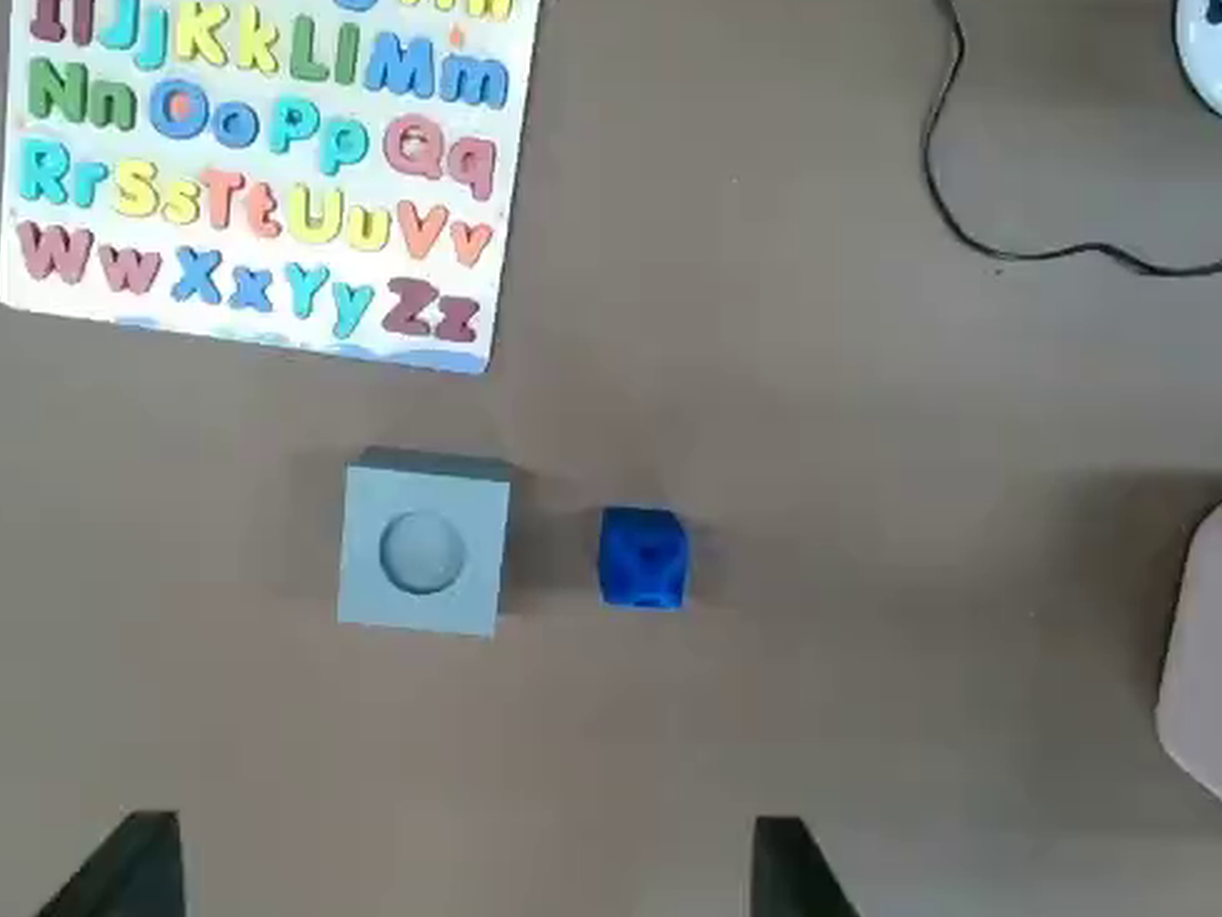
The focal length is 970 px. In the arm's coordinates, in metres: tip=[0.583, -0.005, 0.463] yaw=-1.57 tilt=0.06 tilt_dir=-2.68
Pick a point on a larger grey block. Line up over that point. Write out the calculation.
Larger grey block: at (426, 545)
Where the gripper would land: (501, 475)
Gap right in the image ≈ -0.043 m
Gap up in the image ≈ -0.038 m
Image right, in the arm's axes = (cos(yaw), sin(yaw)) = (cos(-1.57), sin(-1.57)) = (0.001, -1.000)
Image up, in the arm's axes = (-sin(yaw), cos(yaw)) = (1.000, 0.001)
Move = gap right × image right + gap up × image up = -0.043 × (0.001, -1.000) + (-0.038) × (1.000, 0.001) = (-0.038, 0.043) m
New position = tip + move = (0.583, -0.005) + (-0.038, 0.043) = (0.545, 0.038) m
Length of the move = √((-0.038)² + 0.043²) = 0.057 m
Lined up before moving (within 0.02 m)? 0.057 ≥ 0.02, so no
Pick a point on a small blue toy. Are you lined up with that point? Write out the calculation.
Small blue toy: at (643, 560)
Where the gripper would land: (501, 475)
Gap right in the image ≈ 0.080 m
Gap up in the image ≈ -0.047 m
Image right, in the arm's axes = (cos(yaw), sin(yaw)) = (cos(-1.57), sin(-1.57)) = (0.001, -1.000)
Image up, in the arm's axes = (-sin(yaw), cos(yaw)) = (1.000, 0.001)
Move = gap right × image right + gap up × image up = 0.080 × (0.001, -1.000) + (-0.047) × (1.000, 0.001) = (-0.047, -0.080) m
New position = tip + move = (0.583, -0.005) + (-0.047, -0.080) = (0.536, -0.085) m
Length of the move = √((-0.047)² + (-0.080)²) = 0.093 m
Lined up (within 0.02 m)? 0.093 ≥ 0.02, so no
